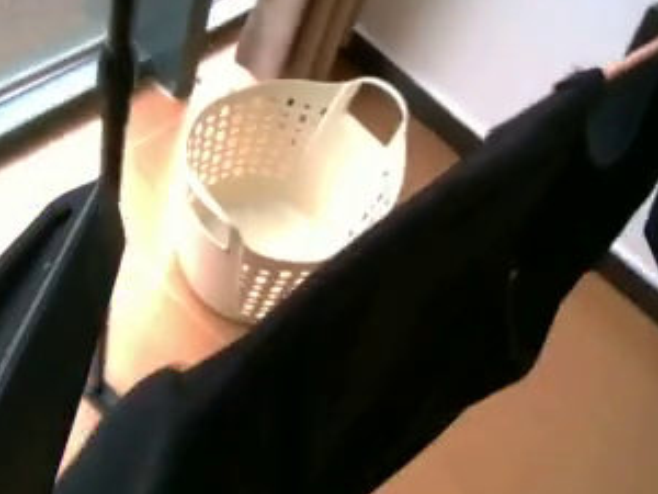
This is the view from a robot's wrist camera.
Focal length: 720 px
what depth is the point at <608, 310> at 64.2 in
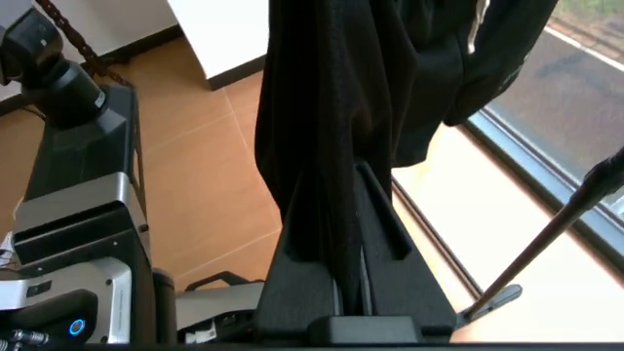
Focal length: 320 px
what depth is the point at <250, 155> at 59.3 in
